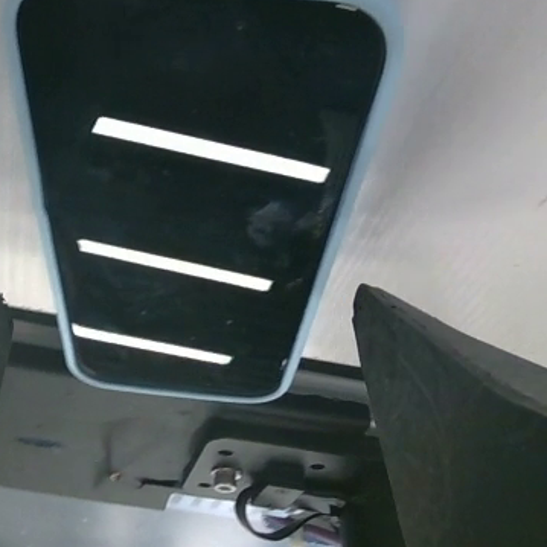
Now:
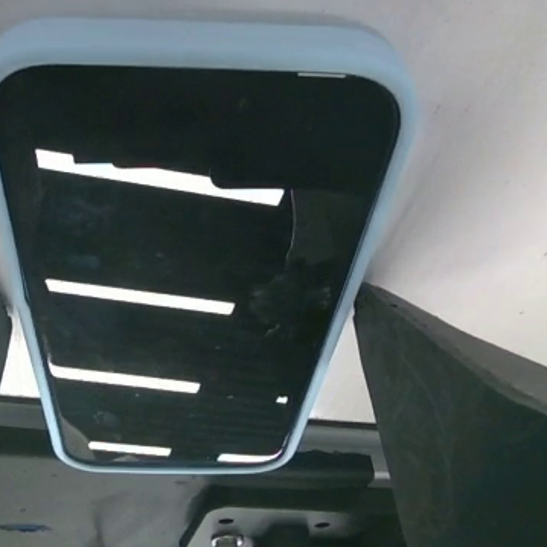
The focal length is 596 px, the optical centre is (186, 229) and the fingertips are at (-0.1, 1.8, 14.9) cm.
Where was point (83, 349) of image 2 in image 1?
[94, 263]
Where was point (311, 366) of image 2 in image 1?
[305, 296]
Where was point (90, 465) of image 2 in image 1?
[102, 382]
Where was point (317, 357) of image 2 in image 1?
[311, 287]
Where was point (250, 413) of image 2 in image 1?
[248, 341]
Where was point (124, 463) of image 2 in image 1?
[133, 383]
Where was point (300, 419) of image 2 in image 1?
[295, 352]
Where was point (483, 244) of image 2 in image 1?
[478, 188]
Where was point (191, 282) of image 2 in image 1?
[193, 202]
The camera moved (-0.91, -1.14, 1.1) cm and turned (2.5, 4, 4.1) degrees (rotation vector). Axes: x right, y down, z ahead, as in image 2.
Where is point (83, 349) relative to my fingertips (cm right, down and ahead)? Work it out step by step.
Same point in image 1: (94, 263)
Lens distortion: small
Without the rotation = (94, 263) rotated by (-2.5, -4, -4.1) degrees = (54, 298)
Parallax in y = 298 - 349 = -51 px
Pixels from centre = 298 - 229 = 69 px
Depth = (focal length * move down - pixels from centre * move ahead) / parallax = (596 * (-1.14) - 69 * 1.1) / (-51) = (-679.44 - 75.9) / (-51) = -755.34 / (-51) = 14.8 cm
Right of the camera = (x - centre x) * depth / focal length = (83 - 186) * 14.8 / 596 = -2.6 cm
Down from the camera = (y - centre y) * depth / focal length = (349 - 229) * 14.8 / 596 = 3.0 cm
From the fingertips = (right, down, depth) - fingertips = (-2.6, 3.0, 14.8) - (-0.1, 1.8, 14.9) = (-2.5, 1.2, -0.1) cm
Between the fingers? maybe
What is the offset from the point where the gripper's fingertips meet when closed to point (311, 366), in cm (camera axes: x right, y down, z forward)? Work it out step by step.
Same point in image 1: (305, 296)
Lens distortion: small
Without the rotation = (305, 296) rotated by (-2.5, -4, -4.1) degrees = (268, 314)
Parallax in y = 314 - 366 = -52 px
Pixels from centre = 314 - 229 = 85 px
Depth = (focal length * move down - pixels from centre * move ahead) / parallax = (596 * (-1.14) - 85 * 1.1) / (-52) = (-679.44 - 93.5) / (-52) = -772.94 / (-52) = 14.9 cm
Right of the camera = (x - centre x) * depth / focal length = (311 - 186) * 14.9 / 596 = 3.1 cm
Down from the camera = (y - centre y) * depth / focal length = (366 - 229) * 14.9 / 596 = 3.4 cm
From the fingertips = (right, down, depth) - fingertips = (3.1, 3.4, 14.9) - (-0.1, 1.8, 14.9) = (3.2, 1.6, 0.0) cm
Between the fingers? maybe
